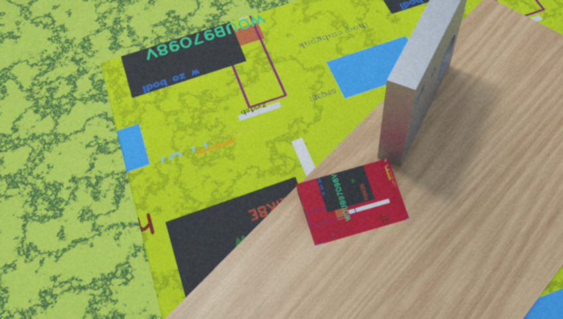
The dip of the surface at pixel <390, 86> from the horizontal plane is 90 deg.
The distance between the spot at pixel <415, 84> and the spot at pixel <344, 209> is 14.8 centimetres.
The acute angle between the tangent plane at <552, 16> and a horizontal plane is 0 deg.
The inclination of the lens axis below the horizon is 59 deg.
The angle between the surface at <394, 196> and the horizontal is 14 deg.
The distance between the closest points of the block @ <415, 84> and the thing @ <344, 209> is 0.4 centimetres.
